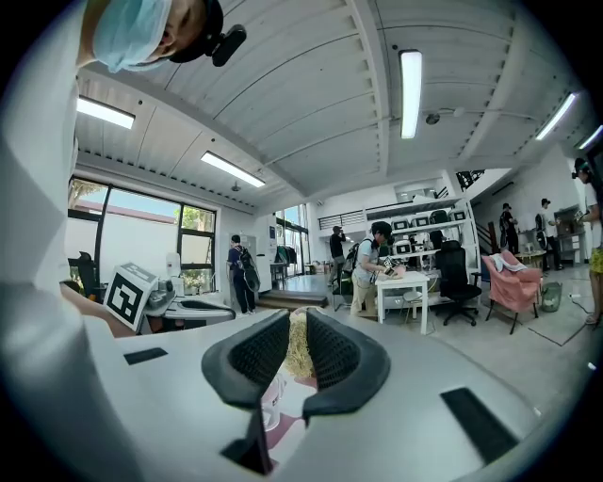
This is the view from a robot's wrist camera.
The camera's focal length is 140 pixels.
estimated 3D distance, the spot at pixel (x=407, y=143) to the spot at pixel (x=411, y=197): 20.5 feet
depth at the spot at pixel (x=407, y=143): 6.0 feet
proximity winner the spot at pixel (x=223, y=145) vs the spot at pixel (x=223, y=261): The spot at pixel (x=223, y=145)
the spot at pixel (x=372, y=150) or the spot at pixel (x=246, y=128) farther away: The spot at pixel (x=372, y=150)
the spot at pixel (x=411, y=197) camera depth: 21.1 feet
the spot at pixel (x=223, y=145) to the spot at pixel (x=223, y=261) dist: 7.9 feet
